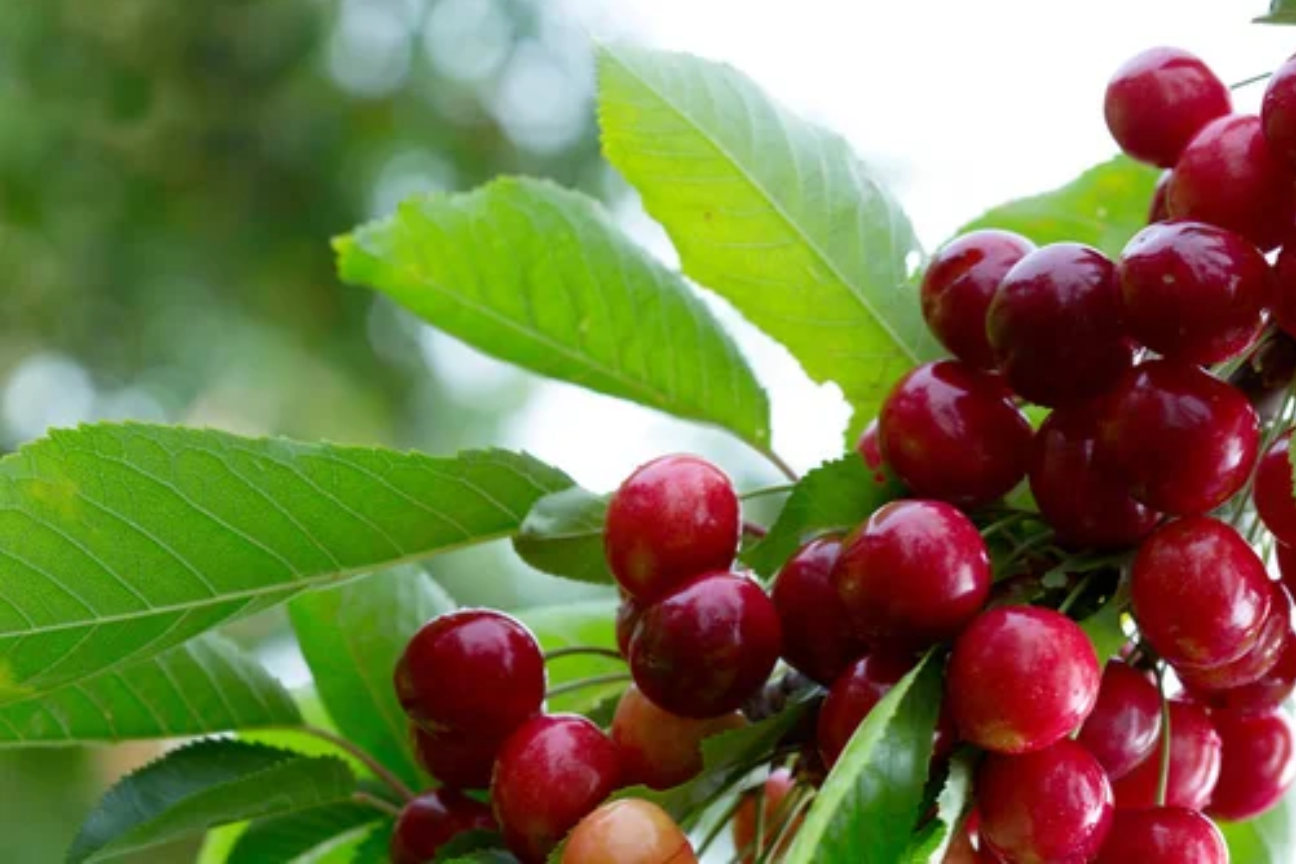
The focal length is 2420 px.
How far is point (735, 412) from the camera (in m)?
0.398
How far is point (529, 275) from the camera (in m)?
0.396
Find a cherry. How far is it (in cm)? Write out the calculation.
Position in the image: (1178, 435)
Endpoints: (1113, 391), (1242, 482)
Apparent size = √((1242 − 1113)² + (482 − 391)²) = 158 px
Real size ≈ 2.0 cm
Depth = focal length × real size ÷ apparent size = 2420 × 2.0 ÷ 158 = 30.6 cm
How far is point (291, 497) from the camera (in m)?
0.333
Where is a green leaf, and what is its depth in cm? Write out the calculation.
Position in the image: (557, 298)
Endpoints: (366, 226), (769, 402)
Apparent size = √((769 − 366)² + (402 − 226)²) = 440 px
Real size ≈ 7.2 cm
Depth = focal length × real size ÷ apparent size = 2420 × 7.2 ÷ 440 = 39.6 cm
